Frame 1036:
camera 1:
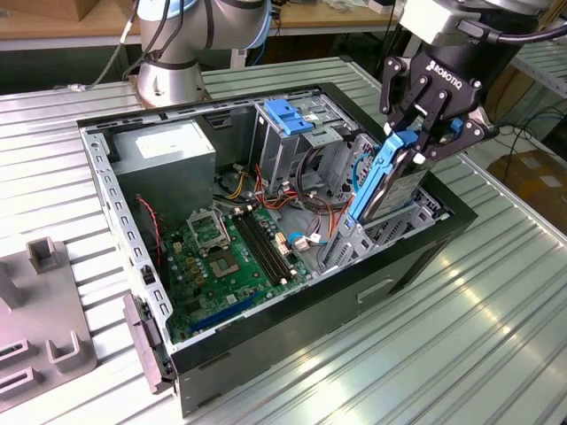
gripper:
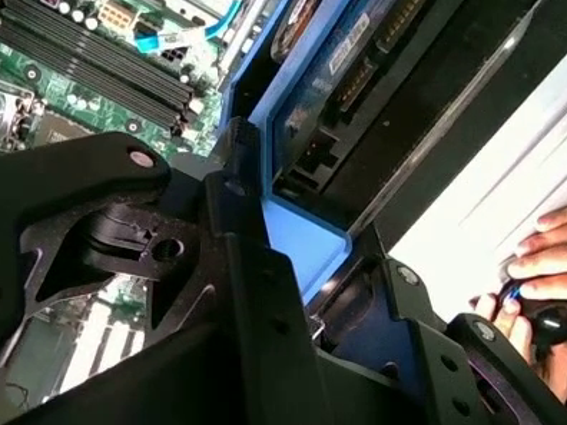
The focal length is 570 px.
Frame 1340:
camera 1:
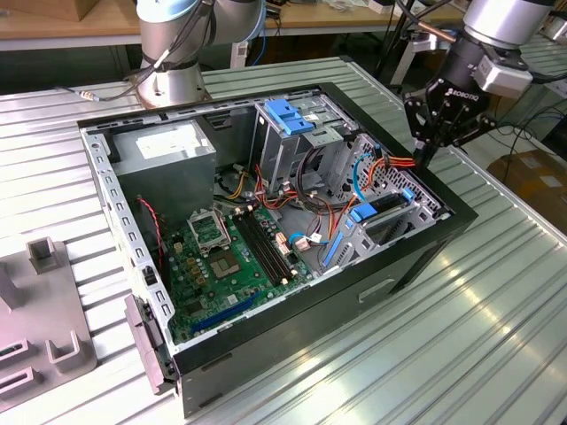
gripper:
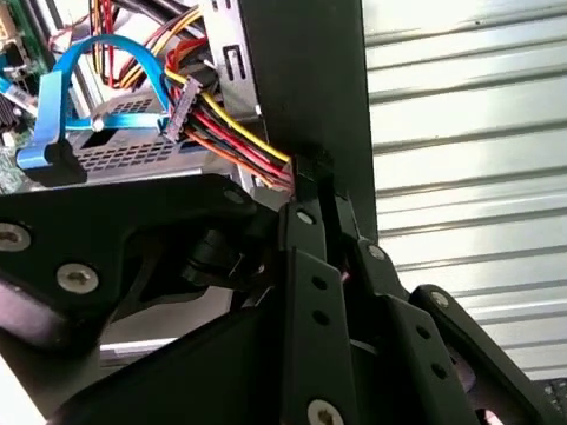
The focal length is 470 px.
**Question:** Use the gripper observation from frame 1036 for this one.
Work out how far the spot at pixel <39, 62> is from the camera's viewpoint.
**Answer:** 361 mm

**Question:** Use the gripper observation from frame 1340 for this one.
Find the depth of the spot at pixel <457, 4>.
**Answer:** 305 mm

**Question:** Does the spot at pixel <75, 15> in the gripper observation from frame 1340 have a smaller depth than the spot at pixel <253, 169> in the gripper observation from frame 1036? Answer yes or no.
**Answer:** no

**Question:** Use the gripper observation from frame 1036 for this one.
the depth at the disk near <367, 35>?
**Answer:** 128 mm

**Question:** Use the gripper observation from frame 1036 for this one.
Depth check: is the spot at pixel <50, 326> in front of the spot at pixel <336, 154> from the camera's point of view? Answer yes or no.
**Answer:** no

